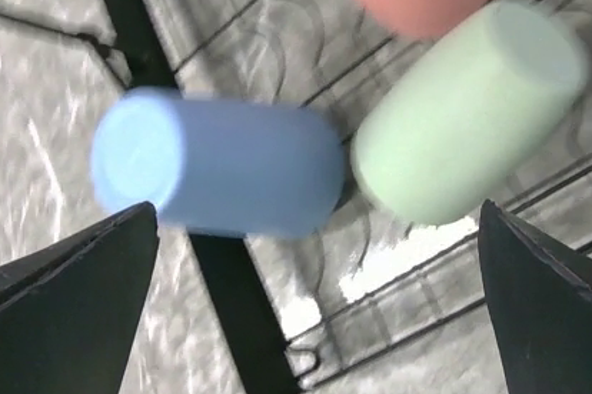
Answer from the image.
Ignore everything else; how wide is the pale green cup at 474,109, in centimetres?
6.7 centimetres
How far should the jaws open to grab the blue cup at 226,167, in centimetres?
6.7 centimetres
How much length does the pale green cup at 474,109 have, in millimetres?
122 millimetres
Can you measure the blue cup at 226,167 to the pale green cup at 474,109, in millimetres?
116 millimetres
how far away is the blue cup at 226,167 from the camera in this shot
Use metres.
0.263 metres
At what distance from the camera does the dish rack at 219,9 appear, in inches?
17.5 inches
